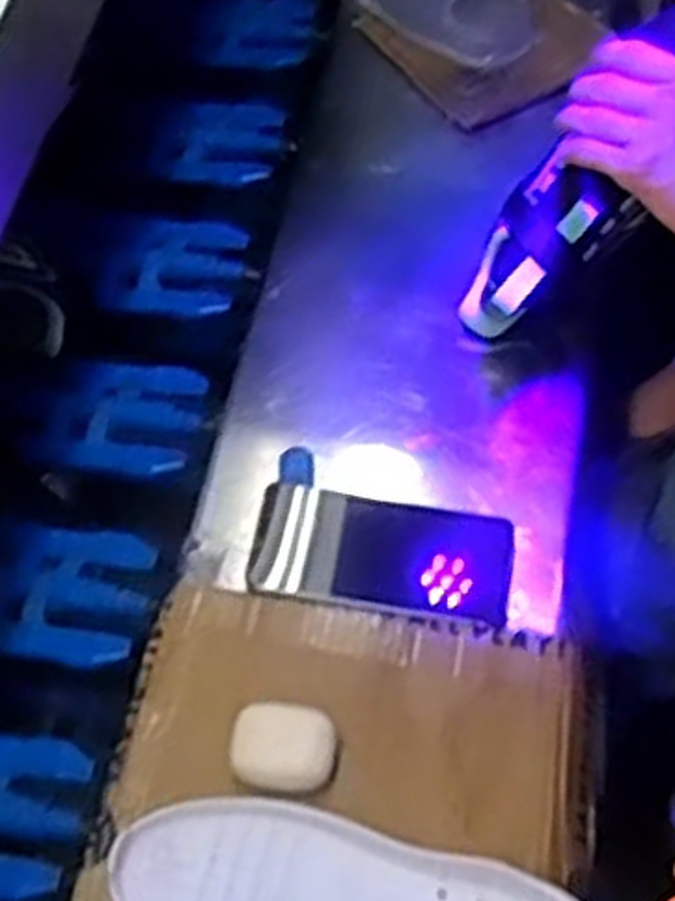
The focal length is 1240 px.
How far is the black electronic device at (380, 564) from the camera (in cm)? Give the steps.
Opposite edges: (254, 534), (511, 576)
Physical span ≈ 16.6 cm
Span in pixels = sqrt((511 - 254)^2 + (576 - 534)^2) = 260 px
Distance = focal length * physical span / span in pixels = 1240 * 16.6 / 260 = 79.2 cm
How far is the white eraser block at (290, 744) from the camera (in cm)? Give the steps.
Opposite edges: (227, 751), (339, 751)
Physical span ≈ 6.3 cm
Span in pixels = 339 - 227 = 112 px
Distance = focal length * physical span / span in pixels = 1240 * 6.3 / 112 = 69.8 cm
